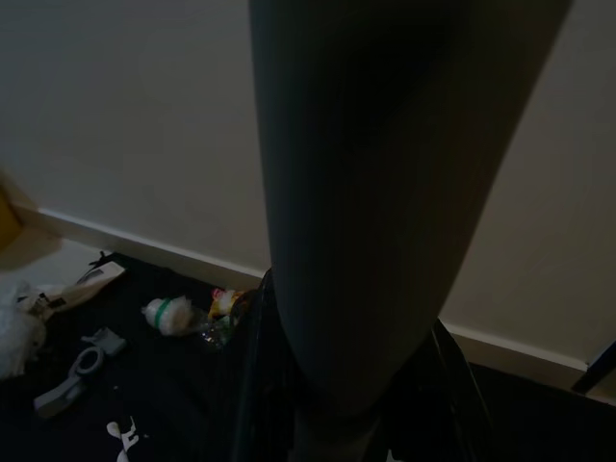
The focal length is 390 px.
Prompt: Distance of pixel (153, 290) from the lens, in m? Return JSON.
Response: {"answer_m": 0.866}

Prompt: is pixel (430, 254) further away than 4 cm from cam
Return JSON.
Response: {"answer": true}

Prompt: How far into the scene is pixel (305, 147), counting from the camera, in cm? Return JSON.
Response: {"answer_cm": 5.2}

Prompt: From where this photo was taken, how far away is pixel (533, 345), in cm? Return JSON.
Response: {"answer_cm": 67.8}

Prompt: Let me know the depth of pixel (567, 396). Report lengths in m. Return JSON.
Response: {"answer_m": 0.703}

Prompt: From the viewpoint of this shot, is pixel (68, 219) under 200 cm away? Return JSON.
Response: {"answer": true}

